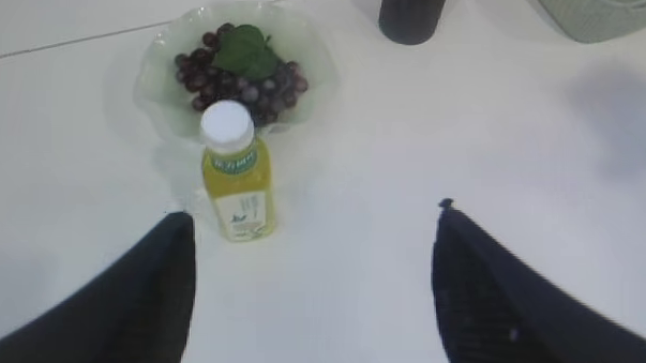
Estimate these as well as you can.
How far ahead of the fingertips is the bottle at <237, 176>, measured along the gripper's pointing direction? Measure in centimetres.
29.6 cm

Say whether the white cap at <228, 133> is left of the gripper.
yes

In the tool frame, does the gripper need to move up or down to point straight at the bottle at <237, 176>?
down

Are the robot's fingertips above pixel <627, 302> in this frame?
yes

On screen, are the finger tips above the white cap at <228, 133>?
no

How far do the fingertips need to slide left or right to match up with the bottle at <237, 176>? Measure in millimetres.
60 mm left

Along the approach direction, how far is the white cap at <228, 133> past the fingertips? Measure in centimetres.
27.0 cm

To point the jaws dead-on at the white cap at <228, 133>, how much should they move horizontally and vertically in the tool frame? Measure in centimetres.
6.1 cm left and 8.8 cm down

